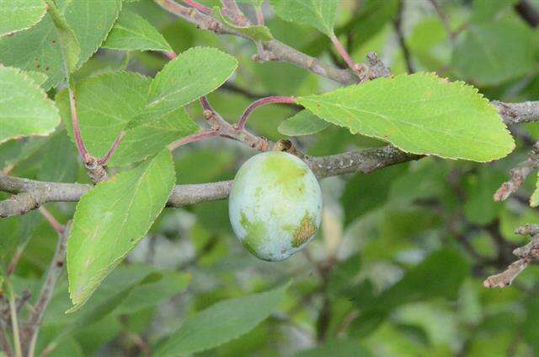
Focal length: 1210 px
The green plum at (274, 205) is approximately 2.6cm in width.
The camera sees the green leaf at (418, 116) at a depth of 32.7cm.
Side to side, the width of the green leaf at (418, 116) is about 2.1cm.
Relative to the camera, the green plum at (274, 205) sits at a depth of 33.2cm.
In the real scene, the green leaf at (418, 116) and the green plum at (274, 205) are separated by 4.6cm, point to point.
Taking its longest dimension, the green leaf at (418, 116) measures about 5.8cm.
